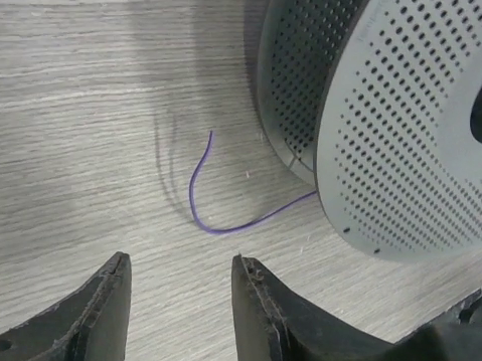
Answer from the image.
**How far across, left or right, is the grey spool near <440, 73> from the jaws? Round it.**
9 cm to the right

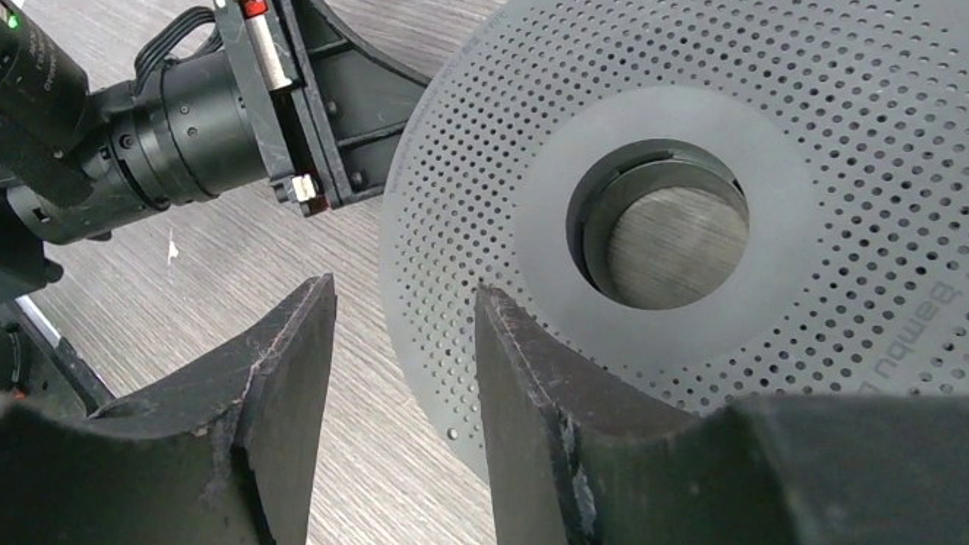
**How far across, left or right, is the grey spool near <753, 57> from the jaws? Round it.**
11 cm to the right

